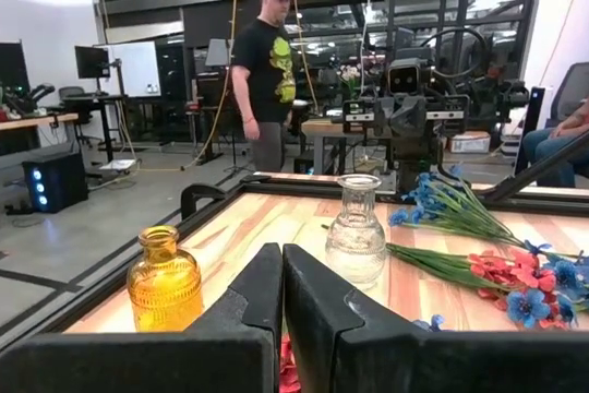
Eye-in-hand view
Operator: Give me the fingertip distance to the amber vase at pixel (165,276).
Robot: About 21 centimetres
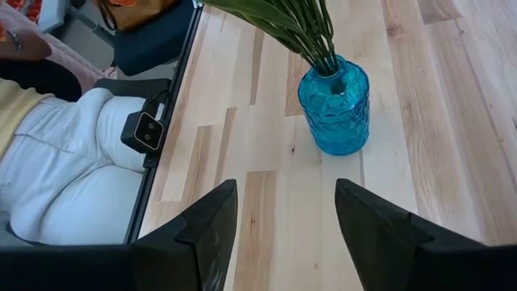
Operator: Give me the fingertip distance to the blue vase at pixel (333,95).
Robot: About 14 centimetres
